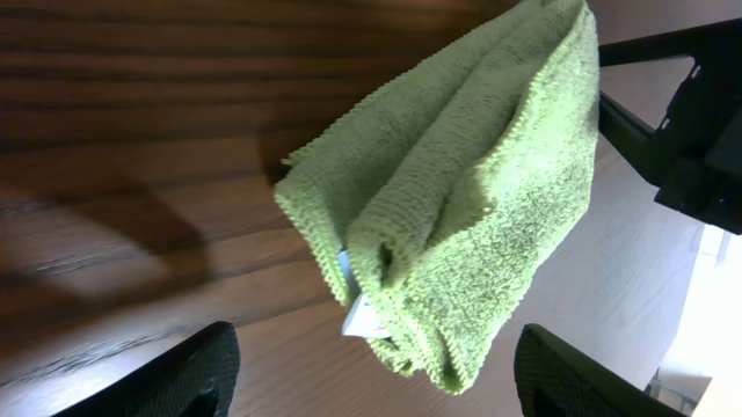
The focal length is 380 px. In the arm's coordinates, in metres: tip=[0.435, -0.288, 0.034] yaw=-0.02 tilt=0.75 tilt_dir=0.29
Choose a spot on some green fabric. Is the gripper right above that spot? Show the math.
Green fabric: pixel (438, 184)
Going straight down, the gripper lands at: (285, 284)
Offset right in the image: about 0.026 m
Offset up in the image: about 0.037 m
Image right, in the arm's axes = (cos(yaw), sin(yaw)) = (cos(-0.02), sin(-0.02)) = (1.000, -0.020)
Image up, in the arm's axes = (-sin(yaw), cos(yaw)) = (0.020, 1.000)
Move = offset right * image right + offset up * image up = 0.026 * (1.000, -0.020) + 0.037 * (0.020, 1.000) = (0.027, 0.036) m
New position = tip + move = (0.435, -0.288) + (0.027, 0.036) = (0.462, -0.252) m
Distance to move = sqrt(0.027^2 + 0.036^2) = 0.045 m
Lined up (within 0.02 m)? 0.045 >= 0.02, so no
